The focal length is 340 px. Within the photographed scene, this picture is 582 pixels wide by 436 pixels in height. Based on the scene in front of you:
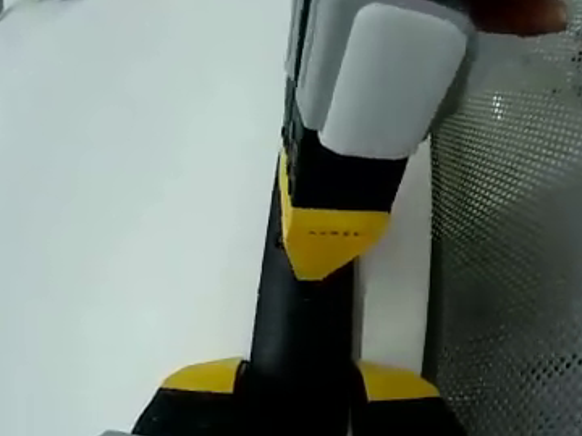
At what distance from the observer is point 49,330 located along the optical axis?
0.129 m

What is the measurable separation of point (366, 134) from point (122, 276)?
132 millimetres

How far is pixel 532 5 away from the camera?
0.221ft

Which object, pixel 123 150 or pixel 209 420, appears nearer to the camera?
pixel 209 420

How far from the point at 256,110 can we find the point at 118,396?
0.170 metres

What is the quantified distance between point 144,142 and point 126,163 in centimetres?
1.7

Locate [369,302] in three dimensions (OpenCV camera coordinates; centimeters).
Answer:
(3.3, 3.6, 13.8)

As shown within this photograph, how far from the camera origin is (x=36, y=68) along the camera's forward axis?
0.813 ft

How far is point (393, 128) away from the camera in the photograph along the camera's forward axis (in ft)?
0.202

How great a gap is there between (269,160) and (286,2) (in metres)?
0.203

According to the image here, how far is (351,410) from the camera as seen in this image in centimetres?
9.4

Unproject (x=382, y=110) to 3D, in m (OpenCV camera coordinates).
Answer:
(0.017, -0.019, 0.059)

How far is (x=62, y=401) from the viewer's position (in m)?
0.112

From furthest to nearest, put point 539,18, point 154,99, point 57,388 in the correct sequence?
point 154,99
point 57,388
point 539,18

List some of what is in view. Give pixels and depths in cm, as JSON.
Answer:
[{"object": "long black bar-shaped remote control", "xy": [298, 343], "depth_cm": 11.6}, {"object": "wide white bench", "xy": [44, 246], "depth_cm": 15.2}]

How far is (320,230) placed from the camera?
3.69 inches

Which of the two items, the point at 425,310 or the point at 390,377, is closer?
the point at 390,377

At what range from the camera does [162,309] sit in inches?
5.40
